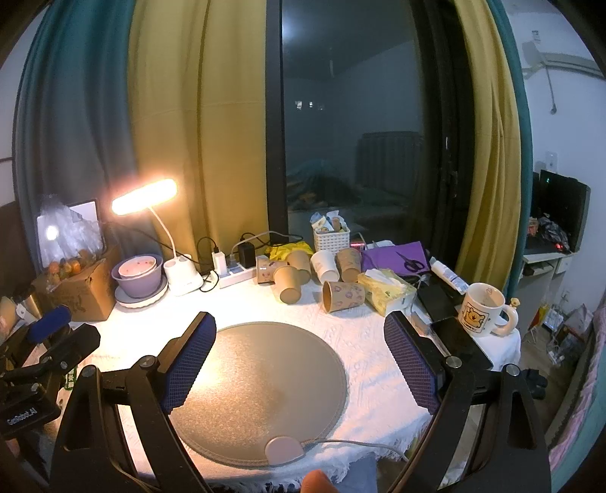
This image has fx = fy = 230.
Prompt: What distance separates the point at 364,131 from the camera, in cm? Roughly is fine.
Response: 84 cm

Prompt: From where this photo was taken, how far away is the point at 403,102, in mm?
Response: 874 mm

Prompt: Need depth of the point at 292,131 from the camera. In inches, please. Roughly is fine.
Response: 28 in

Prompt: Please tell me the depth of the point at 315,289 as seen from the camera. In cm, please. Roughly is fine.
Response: 61 cm

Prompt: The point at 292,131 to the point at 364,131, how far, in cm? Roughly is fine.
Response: 33 cm

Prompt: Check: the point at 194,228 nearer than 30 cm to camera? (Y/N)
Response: N

